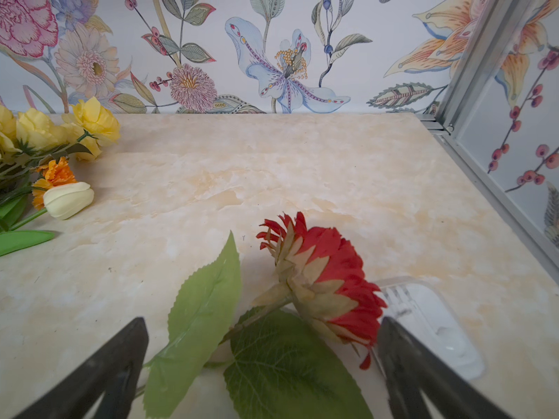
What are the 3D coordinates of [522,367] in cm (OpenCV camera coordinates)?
(15.6, 9.5, 16.9)

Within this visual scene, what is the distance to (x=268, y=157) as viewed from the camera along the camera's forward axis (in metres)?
0.327

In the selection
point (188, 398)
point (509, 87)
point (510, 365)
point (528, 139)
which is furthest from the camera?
point (509, 87)

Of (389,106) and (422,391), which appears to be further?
(389,106)

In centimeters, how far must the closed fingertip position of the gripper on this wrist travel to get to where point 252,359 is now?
6.4

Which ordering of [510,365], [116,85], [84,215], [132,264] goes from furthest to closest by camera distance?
[116,85] → [84,215] → [132,264] → [510,365]

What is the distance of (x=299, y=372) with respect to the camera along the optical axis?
0.475 ft

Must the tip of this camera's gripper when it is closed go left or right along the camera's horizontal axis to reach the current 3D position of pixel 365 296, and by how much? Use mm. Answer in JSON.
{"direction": "right", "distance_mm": 54}

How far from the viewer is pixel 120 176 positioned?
0.962ft

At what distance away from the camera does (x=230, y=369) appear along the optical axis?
13.9 centimetres

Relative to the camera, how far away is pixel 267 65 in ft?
1.318

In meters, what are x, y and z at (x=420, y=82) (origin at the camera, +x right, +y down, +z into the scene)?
(0.244, -0.208, 0.424)

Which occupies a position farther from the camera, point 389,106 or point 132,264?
point 389,106

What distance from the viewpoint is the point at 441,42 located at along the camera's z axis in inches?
15.12

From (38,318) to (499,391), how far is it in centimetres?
32.7

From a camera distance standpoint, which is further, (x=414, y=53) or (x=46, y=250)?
(x=414, y=53)

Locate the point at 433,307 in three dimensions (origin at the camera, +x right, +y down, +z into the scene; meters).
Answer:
(0.107, 0.064, 0.177)

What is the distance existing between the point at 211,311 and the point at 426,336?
0.138m

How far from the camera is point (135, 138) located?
0.358 m

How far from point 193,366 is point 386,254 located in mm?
182

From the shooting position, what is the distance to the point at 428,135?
0.370 m

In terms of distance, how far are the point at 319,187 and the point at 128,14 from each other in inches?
15.84

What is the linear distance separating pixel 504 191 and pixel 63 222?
568 mm

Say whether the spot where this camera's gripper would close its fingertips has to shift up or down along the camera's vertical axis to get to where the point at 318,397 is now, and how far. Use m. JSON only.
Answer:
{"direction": "down", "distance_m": 0.052}

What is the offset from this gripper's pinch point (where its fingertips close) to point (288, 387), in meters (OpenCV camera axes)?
(0.011, 0.046, 0.039)

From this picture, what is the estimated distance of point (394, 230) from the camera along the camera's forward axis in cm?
24.5

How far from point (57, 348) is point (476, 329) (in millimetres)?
304
